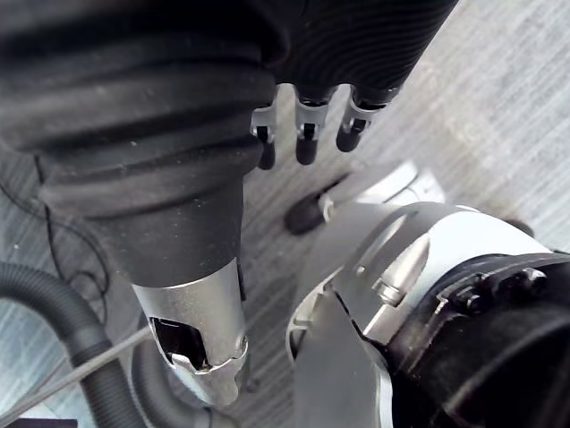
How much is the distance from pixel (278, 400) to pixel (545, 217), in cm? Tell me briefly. Pixel (278, 400) and pixel (545, 217) sit about 74.1 centimetres from each other.
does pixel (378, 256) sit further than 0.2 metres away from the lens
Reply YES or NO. NO
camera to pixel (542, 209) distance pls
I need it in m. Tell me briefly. From the lens, pixel (542, 209) is about 0.559 metres away.
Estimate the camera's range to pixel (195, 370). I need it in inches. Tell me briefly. From the viewpoint of this photo, pixel (195, 370) is 2.5 inches away.
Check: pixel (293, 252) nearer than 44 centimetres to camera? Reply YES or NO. NO
